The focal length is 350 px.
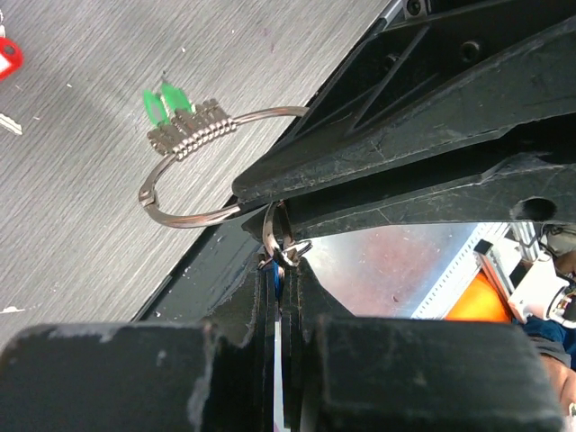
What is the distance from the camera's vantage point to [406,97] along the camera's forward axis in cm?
10.5

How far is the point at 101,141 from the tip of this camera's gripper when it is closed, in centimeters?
22.5

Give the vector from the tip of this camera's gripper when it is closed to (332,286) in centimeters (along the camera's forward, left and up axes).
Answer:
(36.8, -6.7, -8.2)

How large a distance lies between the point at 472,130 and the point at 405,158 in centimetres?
1.7

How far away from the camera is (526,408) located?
30mm

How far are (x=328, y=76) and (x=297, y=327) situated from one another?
366 millimetres

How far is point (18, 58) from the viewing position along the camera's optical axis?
0.800 feet

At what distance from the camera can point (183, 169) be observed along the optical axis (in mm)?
338

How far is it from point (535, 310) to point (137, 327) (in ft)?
3.488

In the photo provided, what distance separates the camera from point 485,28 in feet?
0.313

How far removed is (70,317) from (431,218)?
35.2cm

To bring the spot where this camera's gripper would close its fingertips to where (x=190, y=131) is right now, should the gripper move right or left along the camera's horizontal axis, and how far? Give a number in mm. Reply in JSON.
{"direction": "left", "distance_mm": 36}

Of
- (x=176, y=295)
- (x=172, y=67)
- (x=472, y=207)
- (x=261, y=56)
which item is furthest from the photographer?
(x=176, y=295)

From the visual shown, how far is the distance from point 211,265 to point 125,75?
20.7cm

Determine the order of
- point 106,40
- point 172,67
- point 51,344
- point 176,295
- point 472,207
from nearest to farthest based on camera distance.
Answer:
point 51,344 < point 472,207 < point 106,40 < point 172,67 < point 176,295

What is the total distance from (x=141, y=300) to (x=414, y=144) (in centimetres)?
34.8

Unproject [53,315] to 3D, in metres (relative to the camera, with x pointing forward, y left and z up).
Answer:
(0.322, 0.217, -0.090)

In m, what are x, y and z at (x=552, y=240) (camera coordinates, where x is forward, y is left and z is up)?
(3.032, -2.284, -0.198)

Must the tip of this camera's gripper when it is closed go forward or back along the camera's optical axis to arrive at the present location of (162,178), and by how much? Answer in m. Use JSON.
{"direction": "forward", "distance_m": 0.181}

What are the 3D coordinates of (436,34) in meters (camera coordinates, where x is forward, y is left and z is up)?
(0.107, -0.045, 0.056)

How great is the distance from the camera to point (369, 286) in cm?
56.9

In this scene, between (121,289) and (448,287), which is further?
(448,287)

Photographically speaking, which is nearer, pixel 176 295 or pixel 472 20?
pixel 472 20

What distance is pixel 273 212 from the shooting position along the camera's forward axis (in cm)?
11.2

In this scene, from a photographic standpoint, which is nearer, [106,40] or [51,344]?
[51,344]

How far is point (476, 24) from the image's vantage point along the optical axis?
3.81 inches

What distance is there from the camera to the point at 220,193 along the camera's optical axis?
0.369m
